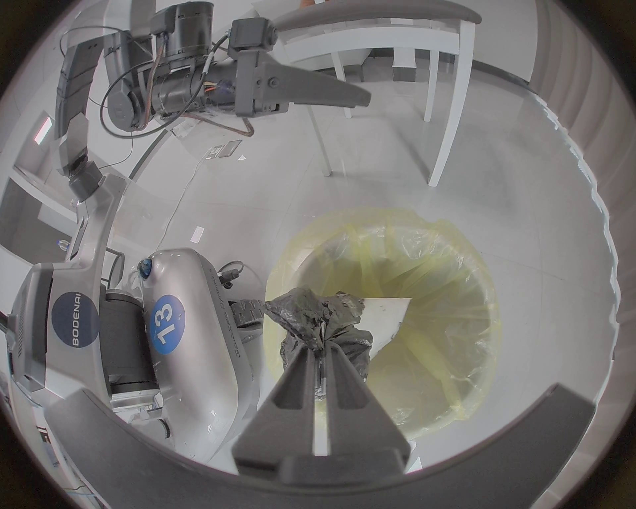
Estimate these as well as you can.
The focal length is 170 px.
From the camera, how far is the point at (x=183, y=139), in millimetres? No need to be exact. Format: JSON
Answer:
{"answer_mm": 1292}
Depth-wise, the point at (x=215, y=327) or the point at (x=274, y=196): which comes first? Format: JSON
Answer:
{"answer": "point at (x=215, y=327)"}
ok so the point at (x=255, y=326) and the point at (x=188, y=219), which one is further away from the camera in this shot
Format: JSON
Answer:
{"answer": "point at (x=188, y=219)"}
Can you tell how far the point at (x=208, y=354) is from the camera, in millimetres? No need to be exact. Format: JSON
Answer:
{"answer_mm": 201}
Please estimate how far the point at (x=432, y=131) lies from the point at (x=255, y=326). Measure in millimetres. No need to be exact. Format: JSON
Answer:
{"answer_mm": 866}
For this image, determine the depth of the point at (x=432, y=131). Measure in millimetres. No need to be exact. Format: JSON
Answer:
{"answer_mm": 485}
